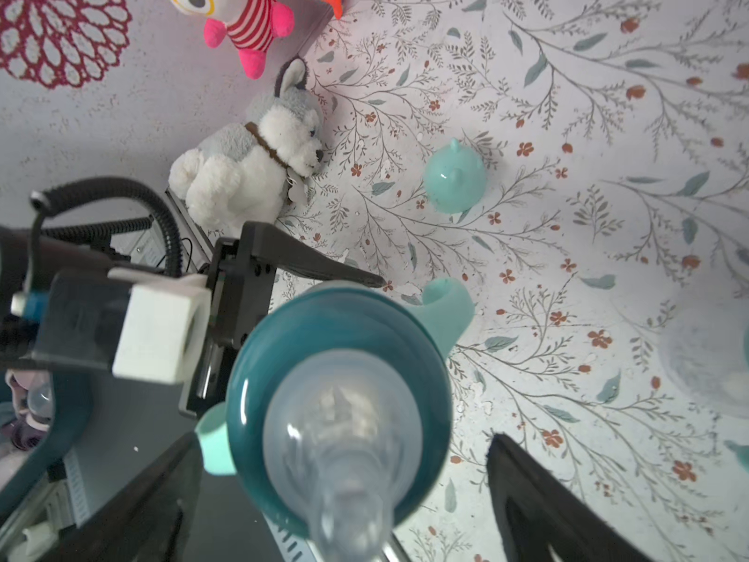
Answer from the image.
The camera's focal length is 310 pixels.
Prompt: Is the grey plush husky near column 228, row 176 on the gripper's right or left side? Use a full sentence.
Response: To center on the grey plush husky near column 228, row 176, the arm must translate left.

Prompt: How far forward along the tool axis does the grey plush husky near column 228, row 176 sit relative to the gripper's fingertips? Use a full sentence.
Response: The gripper's remaining advance to be level with the grey plush husky near column 228, row 176 is 0.348 metres.

